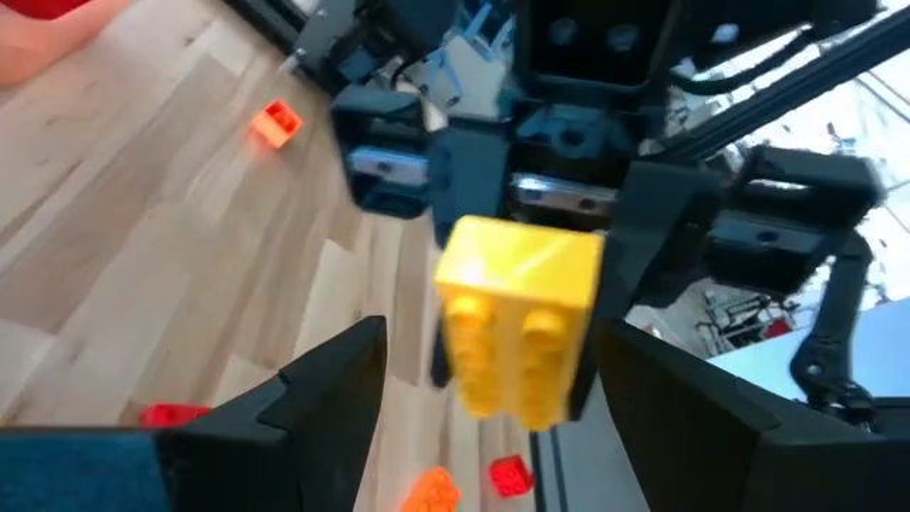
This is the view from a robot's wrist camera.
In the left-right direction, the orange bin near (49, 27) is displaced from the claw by 24 centimeters left.
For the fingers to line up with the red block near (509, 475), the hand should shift 4 centimeters right.
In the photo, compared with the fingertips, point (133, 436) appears lower.
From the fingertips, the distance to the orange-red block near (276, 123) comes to 38 centimeters.
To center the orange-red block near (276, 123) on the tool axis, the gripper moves 18 centimeters left and 3 centimeters up.
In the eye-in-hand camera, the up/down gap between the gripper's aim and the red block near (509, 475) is 30 centimeters down.
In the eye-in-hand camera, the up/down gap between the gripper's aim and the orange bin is 9 centimeters up.
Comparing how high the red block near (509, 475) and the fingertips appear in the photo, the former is lower.
